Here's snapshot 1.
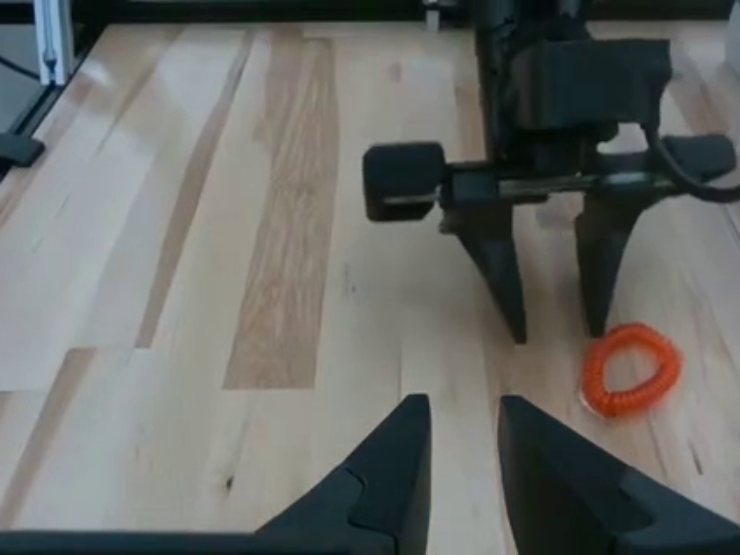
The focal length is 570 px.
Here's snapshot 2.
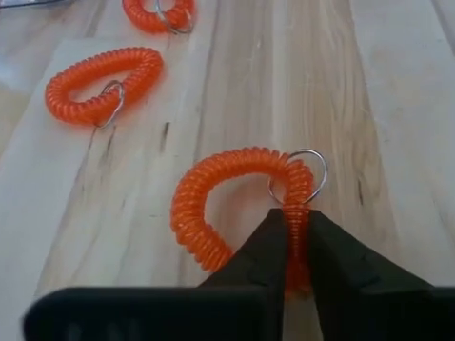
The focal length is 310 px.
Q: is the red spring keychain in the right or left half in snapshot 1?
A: Right
